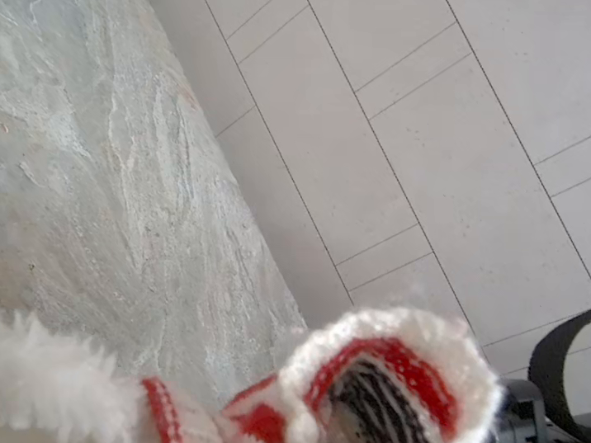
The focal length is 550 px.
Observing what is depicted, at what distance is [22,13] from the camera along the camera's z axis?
529 millimetres

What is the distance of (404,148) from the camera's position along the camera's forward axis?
0.737m

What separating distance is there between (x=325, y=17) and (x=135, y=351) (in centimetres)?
48.1

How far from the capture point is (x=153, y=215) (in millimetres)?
565

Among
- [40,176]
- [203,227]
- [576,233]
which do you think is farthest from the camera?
[576,233]

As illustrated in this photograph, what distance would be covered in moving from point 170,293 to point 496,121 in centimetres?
41.9

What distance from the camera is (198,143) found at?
0.706 m

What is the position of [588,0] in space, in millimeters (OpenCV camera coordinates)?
(288, -207, 656)

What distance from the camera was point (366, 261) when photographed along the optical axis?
2.529 feet

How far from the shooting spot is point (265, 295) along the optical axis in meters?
0.686

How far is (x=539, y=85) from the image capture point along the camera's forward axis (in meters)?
0.680

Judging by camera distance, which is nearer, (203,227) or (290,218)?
(203,227)

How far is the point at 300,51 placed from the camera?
766mm

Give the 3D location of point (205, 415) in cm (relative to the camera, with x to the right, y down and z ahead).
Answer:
(-1.9, 3.8, 11.1)

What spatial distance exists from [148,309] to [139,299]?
0.012m

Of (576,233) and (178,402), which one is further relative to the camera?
(576,233)

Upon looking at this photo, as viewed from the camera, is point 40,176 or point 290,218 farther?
point 290,218

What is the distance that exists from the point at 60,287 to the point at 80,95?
0.215 m

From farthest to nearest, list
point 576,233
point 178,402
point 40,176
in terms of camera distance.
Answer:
point 576,233 → point 40,176 → point 178,402

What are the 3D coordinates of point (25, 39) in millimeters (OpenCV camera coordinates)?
(-267, -167, 515)

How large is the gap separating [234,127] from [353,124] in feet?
0.563

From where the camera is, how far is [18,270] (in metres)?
0.395

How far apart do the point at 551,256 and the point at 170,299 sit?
1.447ft
